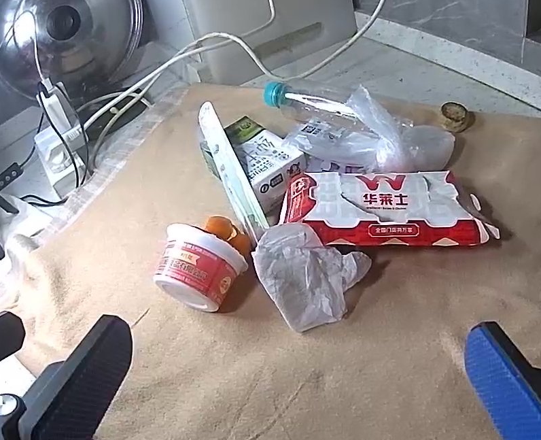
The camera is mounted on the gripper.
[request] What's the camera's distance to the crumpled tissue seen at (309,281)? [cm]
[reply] 29.2
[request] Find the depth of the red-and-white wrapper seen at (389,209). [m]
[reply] 0.321
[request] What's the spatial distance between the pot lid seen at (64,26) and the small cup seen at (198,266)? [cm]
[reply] 55.7
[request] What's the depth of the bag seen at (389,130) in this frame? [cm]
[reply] 37.9
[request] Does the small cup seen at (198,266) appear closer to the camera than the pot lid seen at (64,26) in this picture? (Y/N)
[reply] Y.
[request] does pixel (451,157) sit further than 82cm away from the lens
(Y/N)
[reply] N.
